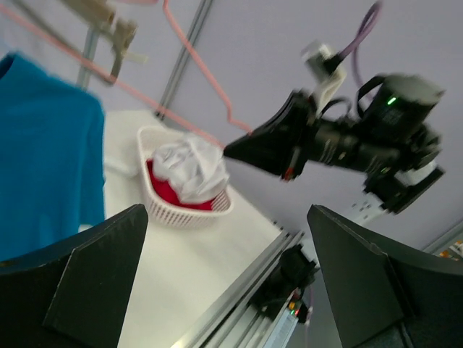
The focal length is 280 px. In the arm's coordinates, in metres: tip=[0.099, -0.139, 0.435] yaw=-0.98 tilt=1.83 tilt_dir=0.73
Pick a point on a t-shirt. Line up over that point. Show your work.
T-shirt: at (52, 122)
Going straight down, the gripper lands: below the image
Gap right in the image ≈ -0.184 m
Gap up in the image ≈ 0.221 m
Image right, in the arm's axes = (cos(yaw), sin(yaw)) = (cos(-0.98), sin(-0.98)) = (0.557, -0.830)
Image up, in the arm's axes = (-sin(yaw), cos(yaw)) = (0.830, 0.557)
Move = gap right × image right + gap up × image up = -0.184 × (0.557, -0.830) + 0.221 × (0.830, 0.557) = (0.081, 0.276) m
Goal = tip + move = (0.099, -0.139) + (0.081, 0.276) = (0.180, 0.137) m
Length of the move = √(0.081² + 0.276²) = 0.288 m
Lined up before the move (within 0.02 m)? 0.288 ≥ 0.02, so no
